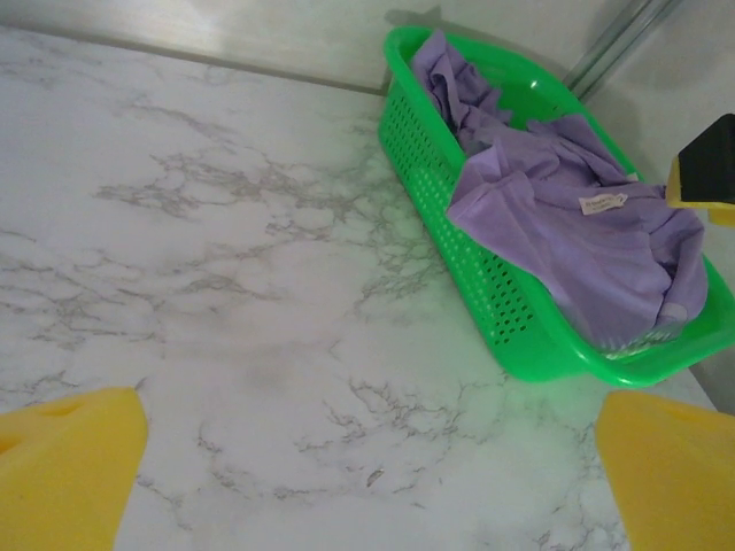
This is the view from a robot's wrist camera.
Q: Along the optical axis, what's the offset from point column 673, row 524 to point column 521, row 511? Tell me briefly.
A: It's 234 mm farther away.
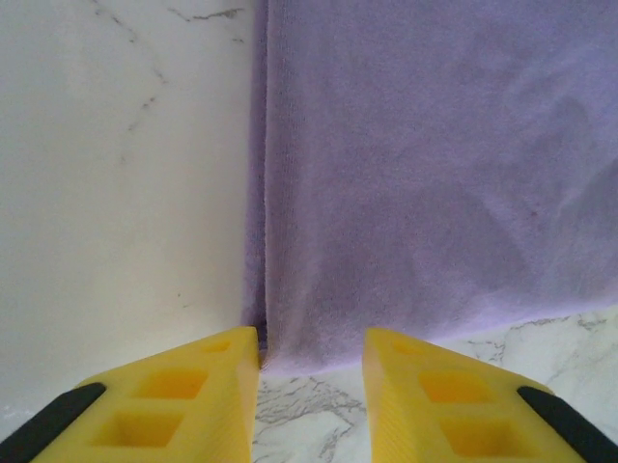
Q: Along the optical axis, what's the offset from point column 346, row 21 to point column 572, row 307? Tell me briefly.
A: It's 55 mm farther away.
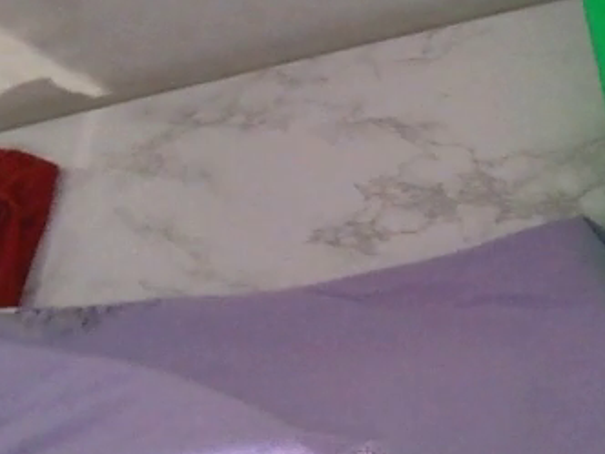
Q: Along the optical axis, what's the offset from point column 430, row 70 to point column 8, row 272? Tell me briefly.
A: It's 88 mm farther away.
